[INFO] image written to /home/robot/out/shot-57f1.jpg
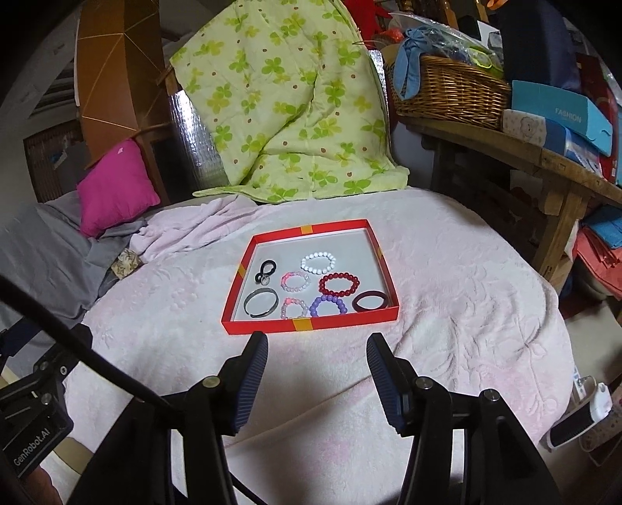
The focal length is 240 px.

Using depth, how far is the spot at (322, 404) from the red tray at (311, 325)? 4.6 inches.
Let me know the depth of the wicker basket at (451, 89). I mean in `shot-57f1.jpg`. 18.1 inches.
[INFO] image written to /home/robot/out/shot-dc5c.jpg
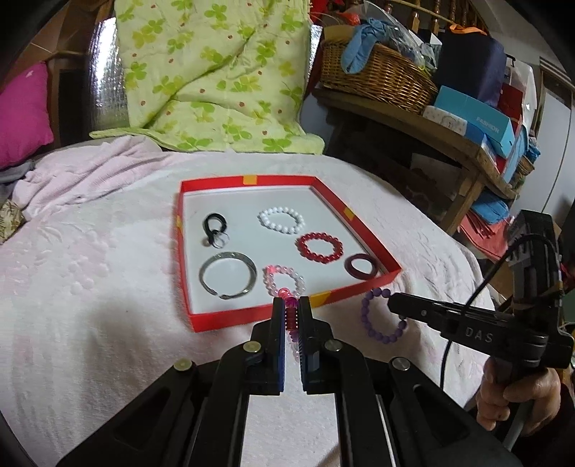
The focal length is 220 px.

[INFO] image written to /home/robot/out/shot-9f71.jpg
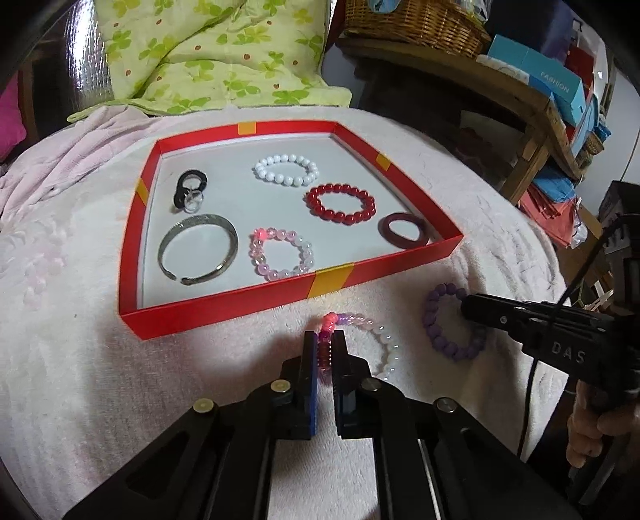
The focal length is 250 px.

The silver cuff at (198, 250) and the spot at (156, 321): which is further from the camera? The silver cuff at (198, 250).
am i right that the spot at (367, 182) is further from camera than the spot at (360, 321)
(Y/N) Y.
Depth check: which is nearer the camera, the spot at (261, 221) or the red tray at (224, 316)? The red tray at (224, 316).
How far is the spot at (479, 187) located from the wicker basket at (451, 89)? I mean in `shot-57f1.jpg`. 17.4 inches.
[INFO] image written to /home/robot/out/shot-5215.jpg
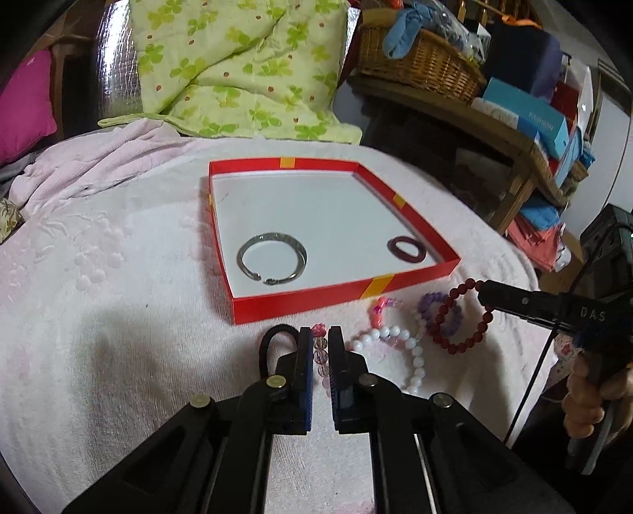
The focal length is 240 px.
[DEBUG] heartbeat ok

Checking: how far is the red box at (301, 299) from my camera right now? 7.1 inches.
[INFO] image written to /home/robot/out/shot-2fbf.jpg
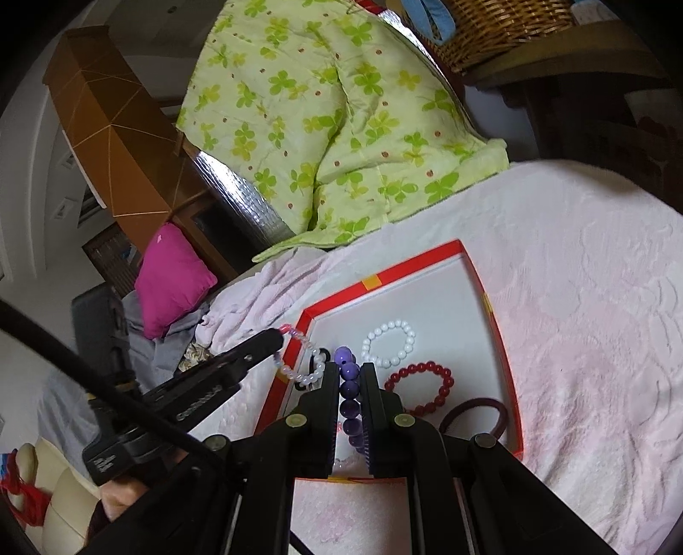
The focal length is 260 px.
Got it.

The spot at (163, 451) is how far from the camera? 4.0 inches.
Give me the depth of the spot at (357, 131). 27.8 inches.
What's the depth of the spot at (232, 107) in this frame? 27.9 inches.
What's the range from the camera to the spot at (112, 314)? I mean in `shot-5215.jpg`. 6.0 inches.
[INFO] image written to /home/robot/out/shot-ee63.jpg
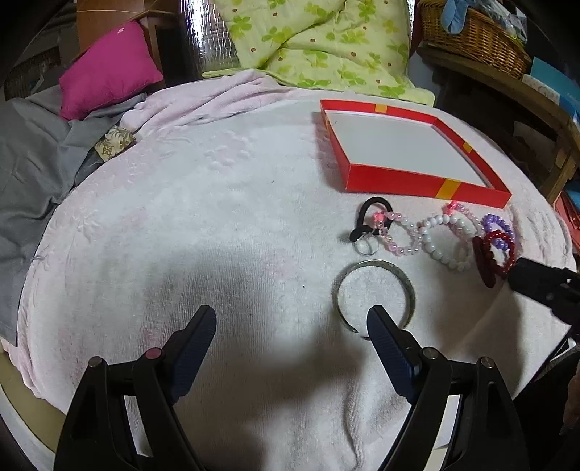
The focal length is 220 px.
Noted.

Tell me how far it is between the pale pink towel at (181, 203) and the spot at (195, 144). 6.4 inches.
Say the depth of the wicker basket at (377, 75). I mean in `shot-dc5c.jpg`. 20.5 inches.
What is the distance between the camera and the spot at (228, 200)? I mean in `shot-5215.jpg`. 11.3 inches.
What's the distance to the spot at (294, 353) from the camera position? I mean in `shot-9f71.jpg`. 5.4 inches.
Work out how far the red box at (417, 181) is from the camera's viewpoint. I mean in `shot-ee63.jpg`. 7.7 inches.
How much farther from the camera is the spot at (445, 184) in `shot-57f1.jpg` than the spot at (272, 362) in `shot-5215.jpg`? 34.1 inches.
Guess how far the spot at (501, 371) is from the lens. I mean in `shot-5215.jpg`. 7.5 inches.
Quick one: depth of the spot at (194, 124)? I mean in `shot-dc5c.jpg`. 24.4 inches.
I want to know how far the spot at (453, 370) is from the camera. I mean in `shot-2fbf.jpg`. 8.4 inches.
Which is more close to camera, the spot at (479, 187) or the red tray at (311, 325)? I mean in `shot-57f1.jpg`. The red tray at (311, 325).
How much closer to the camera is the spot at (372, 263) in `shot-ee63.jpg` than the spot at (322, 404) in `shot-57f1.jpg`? 3.0 inches.
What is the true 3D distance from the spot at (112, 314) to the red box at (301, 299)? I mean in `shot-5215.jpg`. 6.6 inches.
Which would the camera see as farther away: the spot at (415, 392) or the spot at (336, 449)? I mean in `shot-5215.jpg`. The spot at (415, 392).
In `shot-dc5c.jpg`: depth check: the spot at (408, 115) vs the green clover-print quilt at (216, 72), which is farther The green clover-print quilt at (216, 72).
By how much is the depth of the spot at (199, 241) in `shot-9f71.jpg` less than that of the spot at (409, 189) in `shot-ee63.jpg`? 1.4 inches.
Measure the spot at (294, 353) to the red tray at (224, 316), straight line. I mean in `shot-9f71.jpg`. 1.8 inches.
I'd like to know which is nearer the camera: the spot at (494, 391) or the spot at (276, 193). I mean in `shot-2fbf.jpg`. The spot at (494, 391).
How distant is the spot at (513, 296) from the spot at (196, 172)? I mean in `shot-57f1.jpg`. 51.8 inches.
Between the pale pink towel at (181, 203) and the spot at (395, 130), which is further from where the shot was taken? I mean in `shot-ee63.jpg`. The spot at (395, 130).
